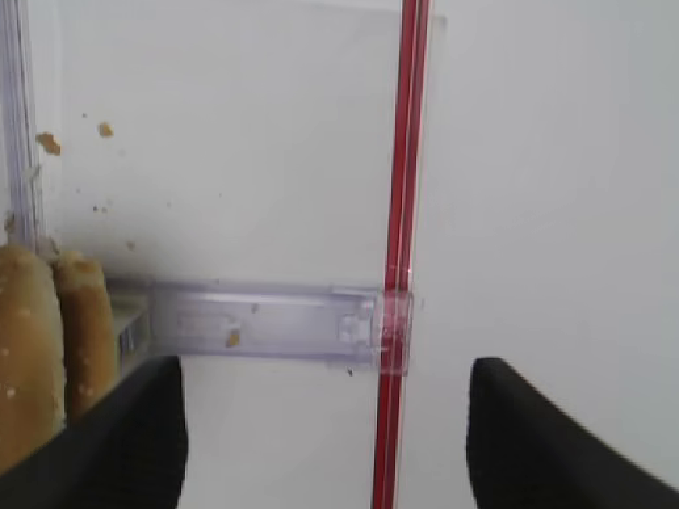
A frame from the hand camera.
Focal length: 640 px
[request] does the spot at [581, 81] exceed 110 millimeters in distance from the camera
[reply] Yes.
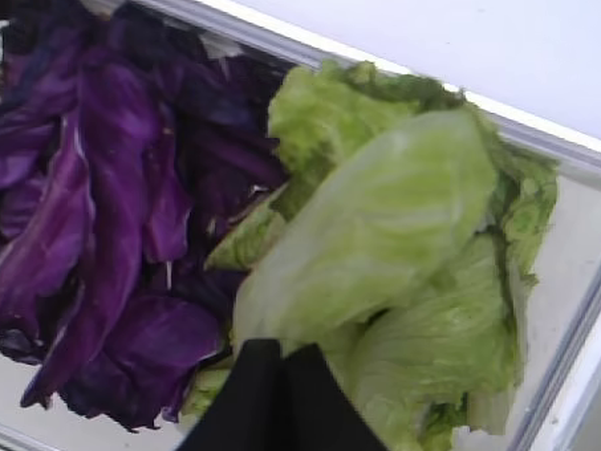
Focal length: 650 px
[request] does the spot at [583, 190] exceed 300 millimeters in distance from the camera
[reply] No.
